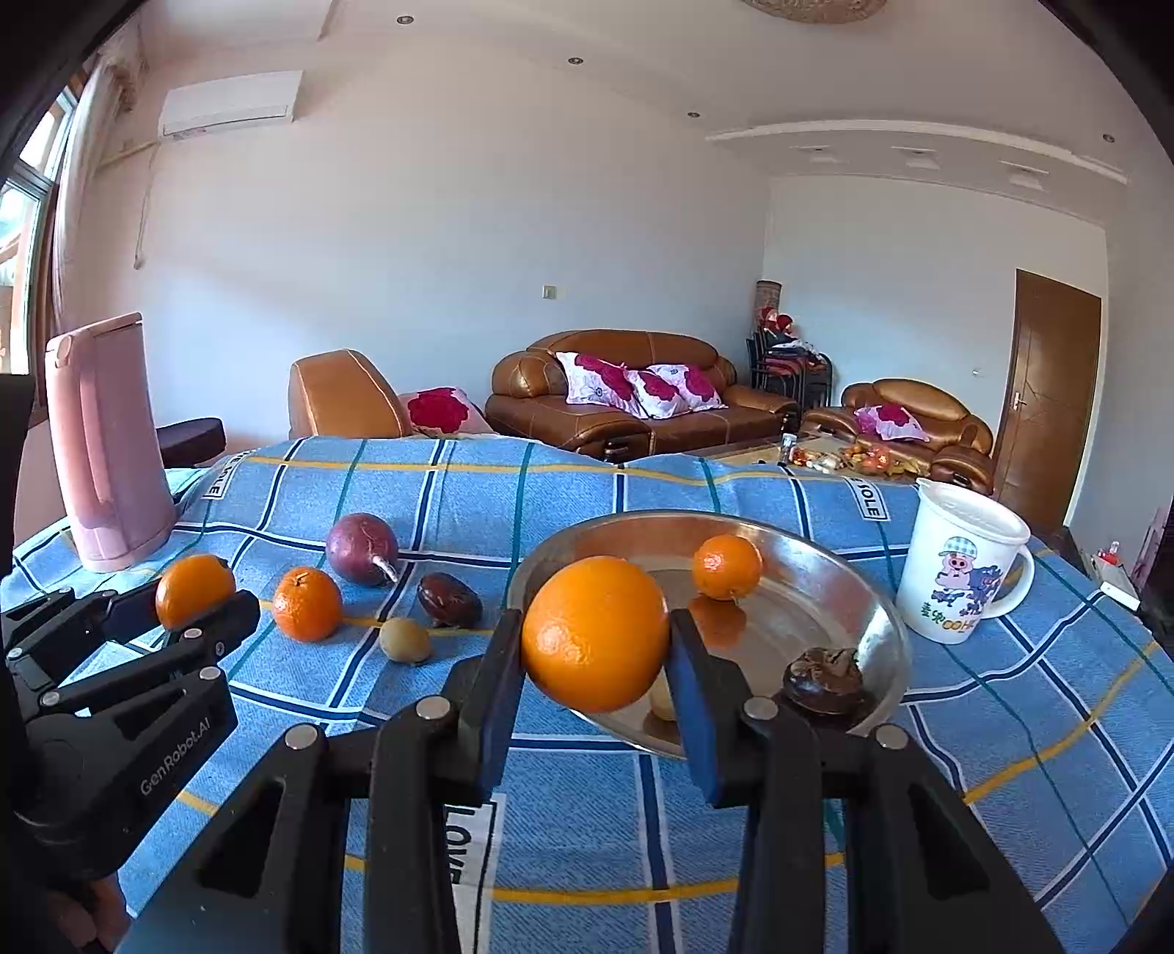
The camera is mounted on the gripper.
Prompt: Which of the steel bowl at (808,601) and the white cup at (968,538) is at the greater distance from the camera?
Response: The steel bowl.

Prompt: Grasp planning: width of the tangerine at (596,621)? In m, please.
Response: Approx. 0.035 meters.

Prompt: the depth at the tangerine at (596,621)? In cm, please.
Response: Approx. 10.1 centimeters.

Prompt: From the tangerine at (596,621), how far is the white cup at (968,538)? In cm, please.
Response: Approx. 27.0 centimeters.

